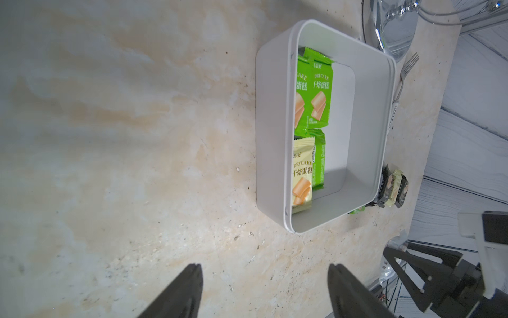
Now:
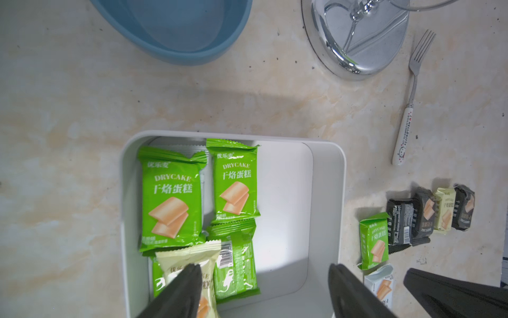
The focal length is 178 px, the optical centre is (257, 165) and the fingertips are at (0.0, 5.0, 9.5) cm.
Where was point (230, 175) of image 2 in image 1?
[317, 84]
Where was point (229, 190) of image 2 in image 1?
[316, 98]
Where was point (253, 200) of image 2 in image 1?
[328, 109]
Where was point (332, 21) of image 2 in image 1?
[381, 10]
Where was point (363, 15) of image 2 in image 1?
[395, 18]
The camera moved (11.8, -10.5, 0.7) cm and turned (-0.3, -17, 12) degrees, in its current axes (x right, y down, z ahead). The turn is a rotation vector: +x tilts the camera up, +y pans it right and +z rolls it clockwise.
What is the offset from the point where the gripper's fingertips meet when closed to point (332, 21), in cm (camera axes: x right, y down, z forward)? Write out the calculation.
In image 1: (381, 10)
Lens distortion: small
Without the rotation = (381, 10) rotated by (0.3, 17, -12) degrees = (432, -71)
Disparity in x = 432 - 332 = 100 px
Pixels from centre = 432 - 257 = 175 px
Depth = (focal length · move right - pixels from centre · move ahead) / disparity = (178 · 11.8 - 175 · 0.7) / 100 = (2100.4 - 122.5) / 100 = 1977.9 / 100 = 19.8 cm
Right of the camera ≈ 8.3 cm
Down from the camera ≈ -15.0 cm
From the fingertips = (right, down, depth) - fingertips = (8.3, -15.0, 19.8) - (0.0, 5.0, 9.5) = (8.3, -20.0, 10.3) cm
Between the fingers? no
